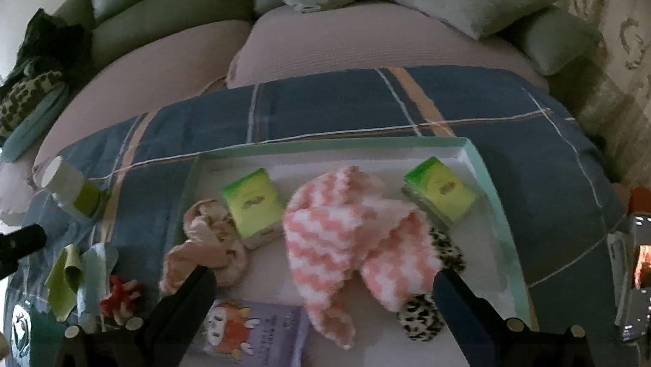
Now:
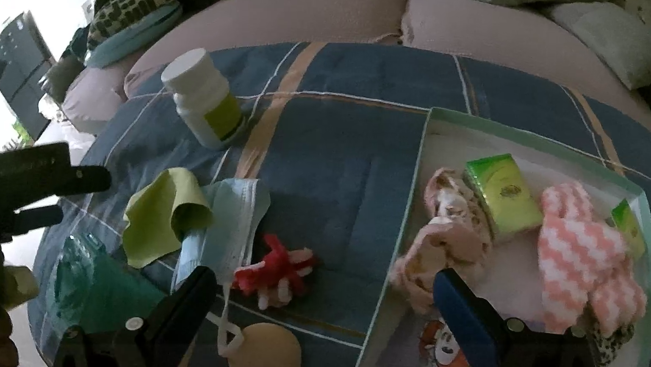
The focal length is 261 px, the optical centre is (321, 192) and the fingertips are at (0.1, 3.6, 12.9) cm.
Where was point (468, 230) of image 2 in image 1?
[203, 245]
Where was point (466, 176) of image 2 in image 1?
[227, 199]
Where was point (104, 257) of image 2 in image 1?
[43, 321]
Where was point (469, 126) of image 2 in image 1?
[236, 156]
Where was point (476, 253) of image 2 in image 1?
[222, 260]
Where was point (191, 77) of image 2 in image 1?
[58, 179]
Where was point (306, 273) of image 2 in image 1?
[135, 296]
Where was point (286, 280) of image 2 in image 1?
[124, 302]
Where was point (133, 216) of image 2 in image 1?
[50, 285]
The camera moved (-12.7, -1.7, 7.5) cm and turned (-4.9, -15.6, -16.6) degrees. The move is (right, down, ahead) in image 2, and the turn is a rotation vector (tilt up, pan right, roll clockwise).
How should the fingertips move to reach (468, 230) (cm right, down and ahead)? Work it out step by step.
Match in image 1: (203, 245)
Lens distortion: too large to triangulate
Estimated depth: about 13.0 cm
Right of the camera: about 8.3 cm
Down from the camera: about 2.2 cm
From the fingertips = (right, down, depth) - fingertips = (8.3, 2.2, 13.0) - (0.1, 3.6, 12.9) = (8.2, -1.4, 0.1) cm
Would closing now pinch that exact spot? no
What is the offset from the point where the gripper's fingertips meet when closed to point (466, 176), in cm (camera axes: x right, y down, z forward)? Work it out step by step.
Match in image 1: (227, 199)
Lens distortion: too large to triangulate
Estimated depth: about 17.4 cm
Right of the camera: about 10.9 cm
Down from the camera: about -1.2 cm
From the fingertips = (right, down, depth) - fingertips = (10.9, -1.2, 17.4) - (0.1, 3.6, 12.9) = (10.8, -4.8, 4.5) cm
Would closing now pinch that exact spot? no
